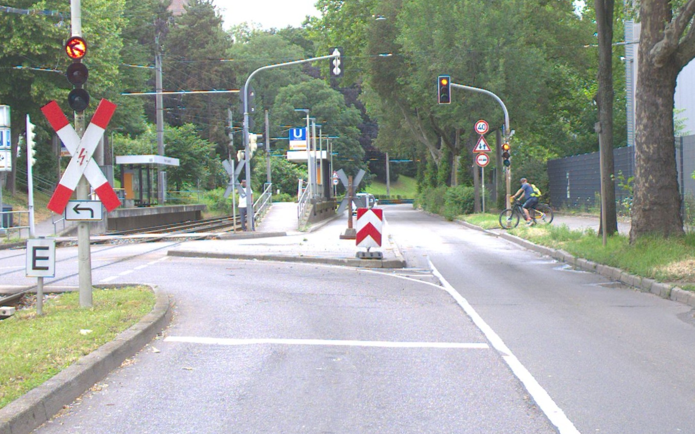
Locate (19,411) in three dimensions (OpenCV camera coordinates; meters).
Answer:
(-1.94, 1.14, 10.44)

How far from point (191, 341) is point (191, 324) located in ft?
6.51

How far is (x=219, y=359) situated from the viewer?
15.0 meters

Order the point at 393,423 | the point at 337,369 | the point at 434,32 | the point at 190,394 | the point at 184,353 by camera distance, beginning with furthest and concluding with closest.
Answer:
the point at 434,32 > the point at 184,353 > the point at 337,369 > the point at 190,394 > the point at 393,423

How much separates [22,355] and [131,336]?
5.66 feet

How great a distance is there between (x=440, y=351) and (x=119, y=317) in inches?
131

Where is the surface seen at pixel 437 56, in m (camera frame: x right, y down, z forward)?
(4.07, -7.21, 79.37)

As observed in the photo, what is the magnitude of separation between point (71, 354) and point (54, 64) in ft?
192

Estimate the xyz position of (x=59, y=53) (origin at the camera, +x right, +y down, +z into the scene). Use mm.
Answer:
(-11518, -6496, 70578)

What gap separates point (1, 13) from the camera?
6943cm

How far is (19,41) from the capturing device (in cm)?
7018

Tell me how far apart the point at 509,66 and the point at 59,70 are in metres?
20.2

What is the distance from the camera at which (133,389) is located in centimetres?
1250

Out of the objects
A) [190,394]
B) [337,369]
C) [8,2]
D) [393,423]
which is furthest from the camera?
[8,2]

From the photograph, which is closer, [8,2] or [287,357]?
[287,357]

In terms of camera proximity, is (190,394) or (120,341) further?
(120,341)

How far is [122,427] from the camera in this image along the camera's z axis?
35.1 feet

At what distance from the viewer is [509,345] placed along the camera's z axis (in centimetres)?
1664

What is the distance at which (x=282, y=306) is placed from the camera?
21.4 metres

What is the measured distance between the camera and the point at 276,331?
17.8 m

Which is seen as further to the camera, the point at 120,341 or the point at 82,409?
the point at 120,341

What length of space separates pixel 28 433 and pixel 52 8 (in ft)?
200

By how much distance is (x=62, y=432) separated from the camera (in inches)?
411
